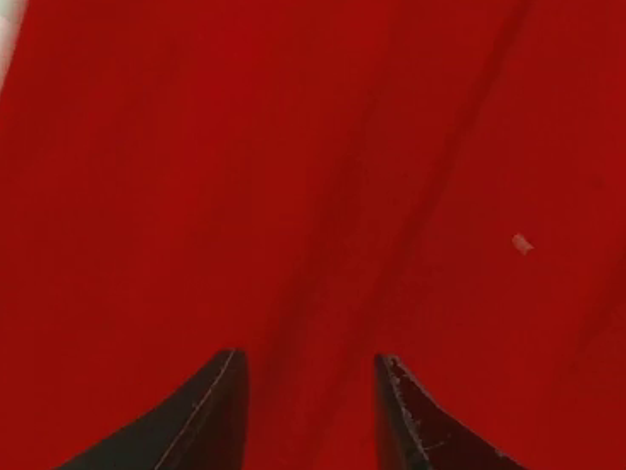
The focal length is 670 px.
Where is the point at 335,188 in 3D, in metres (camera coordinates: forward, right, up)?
(0.202, 0.007, 0.014)

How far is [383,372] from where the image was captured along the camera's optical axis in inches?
4.97

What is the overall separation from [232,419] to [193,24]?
12.5 centimetres

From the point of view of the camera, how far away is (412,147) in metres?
0.199

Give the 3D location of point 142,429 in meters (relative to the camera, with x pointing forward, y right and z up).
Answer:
(0.098, -0.025, -0.029)

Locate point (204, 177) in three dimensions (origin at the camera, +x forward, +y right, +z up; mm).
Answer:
(204, -33, 17)

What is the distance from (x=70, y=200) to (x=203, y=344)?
0.061m

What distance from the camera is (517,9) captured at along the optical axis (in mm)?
192

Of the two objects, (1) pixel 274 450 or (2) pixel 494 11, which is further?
(1) pixel 274 450

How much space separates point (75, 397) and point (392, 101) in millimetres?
138

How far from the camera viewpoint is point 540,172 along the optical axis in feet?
0.645

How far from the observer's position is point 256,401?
0.213 metres

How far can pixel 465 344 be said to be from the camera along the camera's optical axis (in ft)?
0.671

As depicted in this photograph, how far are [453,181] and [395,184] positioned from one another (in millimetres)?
17

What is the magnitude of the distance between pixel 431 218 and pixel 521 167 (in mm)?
31

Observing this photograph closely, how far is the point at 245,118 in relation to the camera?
0.201m

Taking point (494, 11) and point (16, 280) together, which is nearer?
point (494, 11)

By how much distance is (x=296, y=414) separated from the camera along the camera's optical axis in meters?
0.213

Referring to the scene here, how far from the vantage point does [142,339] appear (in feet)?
0.699

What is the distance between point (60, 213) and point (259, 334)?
0.236 ft
